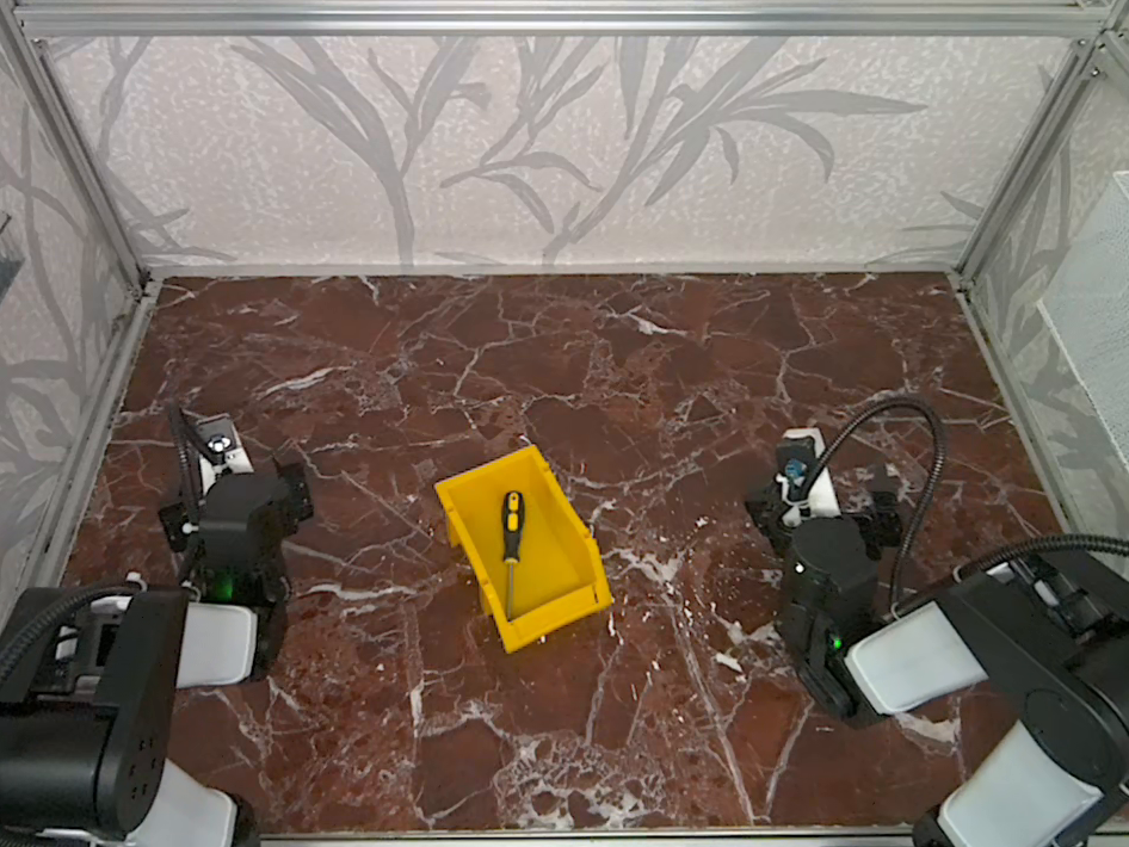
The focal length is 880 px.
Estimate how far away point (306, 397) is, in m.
1.101
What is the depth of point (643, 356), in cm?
114.7
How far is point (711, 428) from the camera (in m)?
1.075
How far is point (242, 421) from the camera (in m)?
1.079
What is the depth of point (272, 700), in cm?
86.4
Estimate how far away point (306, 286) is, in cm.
122.3
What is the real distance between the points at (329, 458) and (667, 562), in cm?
40.9
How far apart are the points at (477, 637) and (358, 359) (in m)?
0.406
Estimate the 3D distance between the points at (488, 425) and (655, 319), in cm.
28.2
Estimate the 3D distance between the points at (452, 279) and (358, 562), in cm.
43.9
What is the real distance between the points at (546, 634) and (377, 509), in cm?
24.1
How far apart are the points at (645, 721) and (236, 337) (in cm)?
69.9
